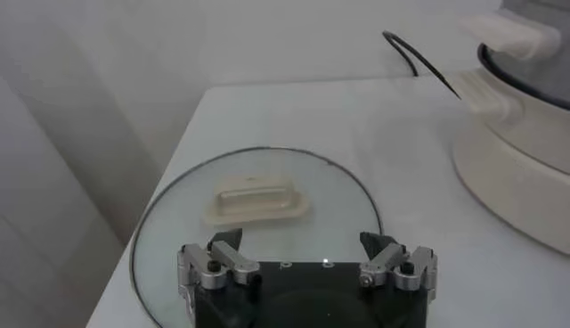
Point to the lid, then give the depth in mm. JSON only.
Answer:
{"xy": [259, 200], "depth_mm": 319}

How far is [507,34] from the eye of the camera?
24.3 cm

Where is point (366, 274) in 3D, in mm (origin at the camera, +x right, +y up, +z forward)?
(40, -55, 147)

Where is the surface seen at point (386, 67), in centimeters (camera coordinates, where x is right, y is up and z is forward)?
(21.1, 20.5, 61.3)

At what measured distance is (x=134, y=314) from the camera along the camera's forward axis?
281 mm

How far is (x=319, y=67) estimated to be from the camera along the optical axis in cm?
61.0

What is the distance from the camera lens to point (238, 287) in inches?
5.68

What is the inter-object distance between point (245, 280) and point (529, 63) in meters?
0.30

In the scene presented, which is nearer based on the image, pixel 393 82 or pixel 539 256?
pixel 539 256

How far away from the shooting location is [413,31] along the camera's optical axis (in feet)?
1.87

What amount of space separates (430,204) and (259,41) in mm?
428

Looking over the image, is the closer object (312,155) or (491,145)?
(491,145)

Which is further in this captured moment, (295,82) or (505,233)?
(295,82)

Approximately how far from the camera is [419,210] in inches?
13.96

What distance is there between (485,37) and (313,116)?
30.2cm

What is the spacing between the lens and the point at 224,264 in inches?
6.18

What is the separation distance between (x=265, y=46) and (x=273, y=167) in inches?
11.37

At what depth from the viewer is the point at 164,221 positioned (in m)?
0.36
